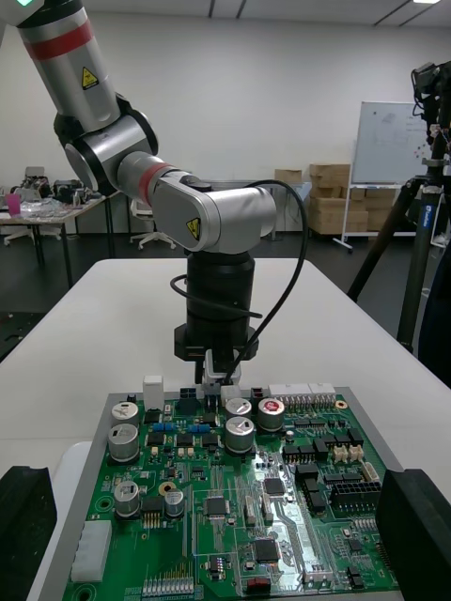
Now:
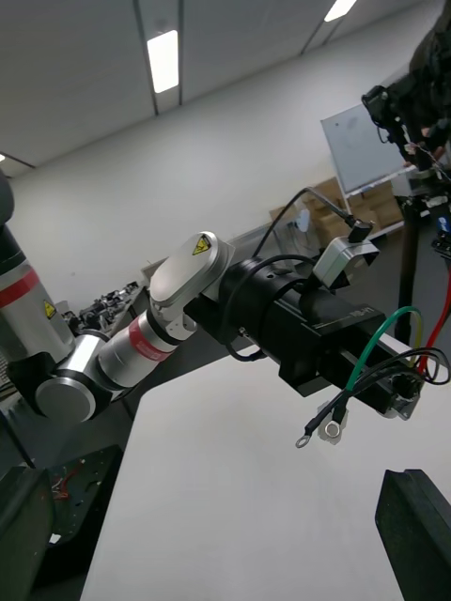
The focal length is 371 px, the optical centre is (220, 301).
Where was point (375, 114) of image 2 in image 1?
[419, 88]
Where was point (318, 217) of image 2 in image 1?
[317, 195]
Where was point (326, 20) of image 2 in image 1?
[414, 1]
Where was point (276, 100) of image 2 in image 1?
[330, 62]
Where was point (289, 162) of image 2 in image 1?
[314, 131]
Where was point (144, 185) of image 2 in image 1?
[167, 86]
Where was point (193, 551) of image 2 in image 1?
[110, 365]
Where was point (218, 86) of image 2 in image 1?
[281, 18]
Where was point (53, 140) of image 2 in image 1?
out of view
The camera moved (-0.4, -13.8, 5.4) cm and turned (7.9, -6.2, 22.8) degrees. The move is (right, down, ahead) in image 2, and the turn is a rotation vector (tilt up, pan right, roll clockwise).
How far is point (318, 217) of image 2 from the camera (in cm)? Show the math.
In image 1: (317, 195)
Lens distortion: small
With the camera's turn undone = (317, 195) rotated by (-7.9, 6.2, -22.8) degrees = (317, 209)
Shift in y = 209 - 217 = -8 px, too small to triangulate
Estimated depth ≈ 537.0 cm
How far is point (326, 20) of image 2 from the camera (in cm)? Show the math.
In image 1: (414, 1)
Lens distortion: too large to triangulate
Estimated depth ≈ 476.1 cm
